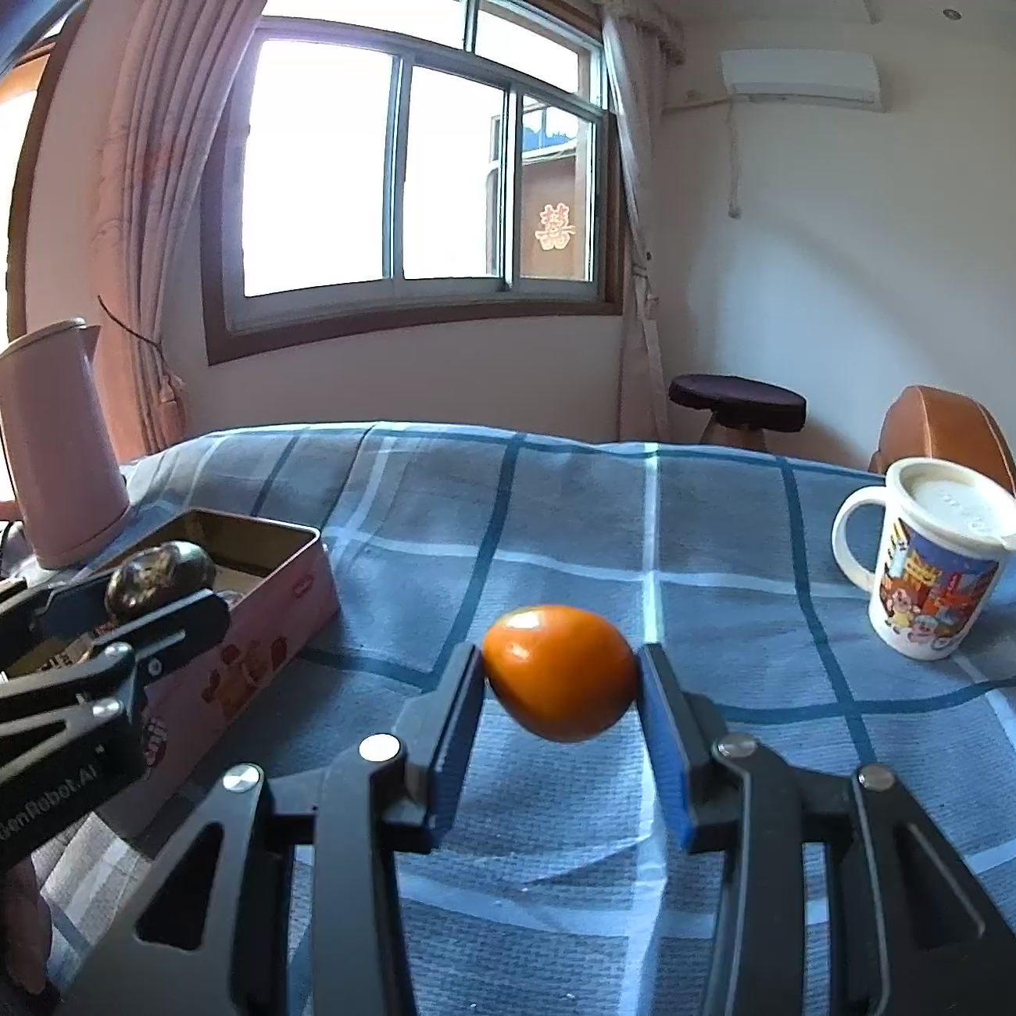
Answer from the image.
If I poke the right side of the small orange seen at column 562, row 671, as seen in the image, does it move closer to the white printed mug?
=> no
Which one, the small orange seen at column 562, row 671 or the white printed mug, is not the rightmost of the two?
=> the small orange
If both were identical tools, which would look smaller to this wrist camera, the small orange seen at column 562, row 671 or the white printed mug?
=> the white printed mug
